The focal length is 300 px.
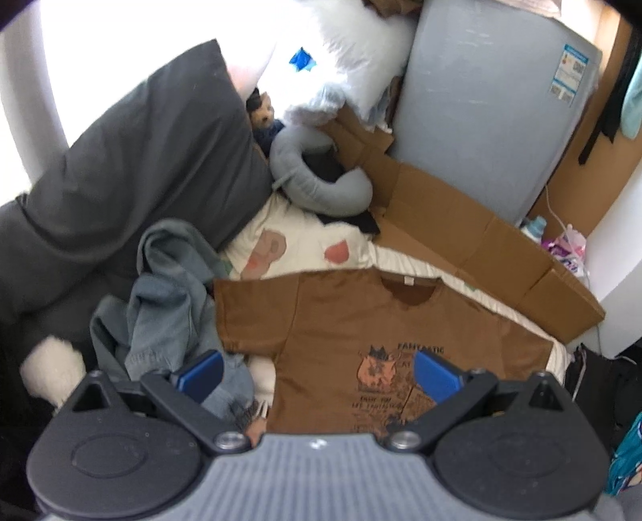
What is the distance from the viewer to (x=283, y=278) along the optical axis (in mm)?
663

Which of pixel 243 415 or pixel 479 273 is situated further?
pixel 479 273

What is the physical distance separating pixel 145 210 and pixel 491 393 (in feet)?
1.835

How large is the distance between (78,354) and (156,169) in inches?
14.01

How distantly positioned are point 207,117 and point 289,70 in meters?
0.367

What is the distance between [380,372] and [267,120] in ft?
2.102

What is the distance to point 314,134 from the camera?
29.47 inches

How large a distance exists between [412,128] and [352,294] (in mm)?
459

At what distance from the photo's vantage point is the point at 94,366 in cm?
43.3

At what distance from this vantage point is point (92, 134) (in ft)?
1.132

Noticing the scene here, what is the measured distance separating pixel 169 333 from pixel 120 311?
0.381 feet

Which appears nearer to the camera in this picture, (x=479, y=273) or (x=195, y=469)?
(x=195, y=469)

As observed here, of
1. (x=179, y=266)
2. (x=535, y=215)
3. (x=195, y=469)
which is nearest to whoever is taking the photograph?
(x=195, y=469)

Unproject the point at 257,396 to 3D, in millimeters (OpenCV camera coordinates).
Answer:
(-113, 216, 525)

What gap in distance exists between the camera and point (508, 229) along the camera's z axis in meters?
0.641

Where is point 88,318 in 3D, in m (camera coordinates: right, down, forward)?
(-0.414, 0.067, 0.419)

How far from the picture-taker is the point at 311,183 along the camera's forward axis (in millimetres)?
676

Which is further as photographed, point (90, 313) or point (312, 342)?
point (312, 342)

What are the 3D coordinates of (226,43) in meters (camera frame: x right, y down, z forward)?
(-0.206, -0.542, 0.493)

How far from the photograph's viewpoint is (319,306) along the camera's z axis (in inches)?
25.39

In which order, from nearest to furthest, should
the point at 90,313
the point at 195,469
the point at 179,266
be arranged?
1. the point at 195,469
2. the point at 90,313
3. the point at 179,266

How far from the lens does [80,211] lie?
35.9 cm

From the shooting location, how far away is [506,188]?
0.615 meters
